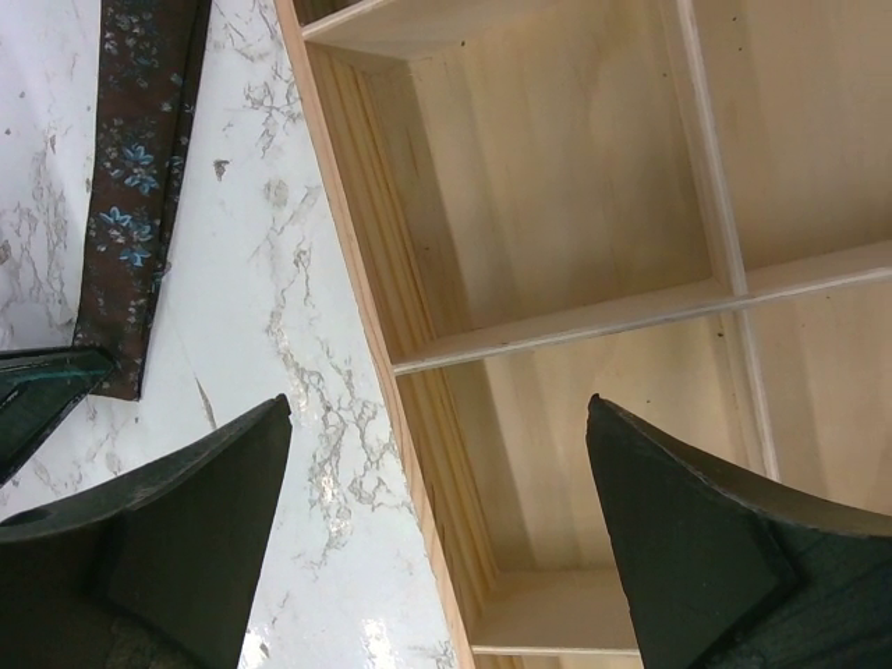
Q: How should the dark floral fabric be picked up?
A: Pinch it gently by an edge and lift it slowly so it stays folded.
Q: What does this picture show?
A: A gripper is held above a white marble-patterned surface with a divided wooden box on it and a dark folded cloth with blue flowers beside it.
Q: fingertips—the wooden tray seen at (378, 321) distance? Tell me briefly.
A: That's about 4.6 cm.
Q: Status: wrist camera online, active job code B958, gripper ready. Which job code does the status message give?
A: B958
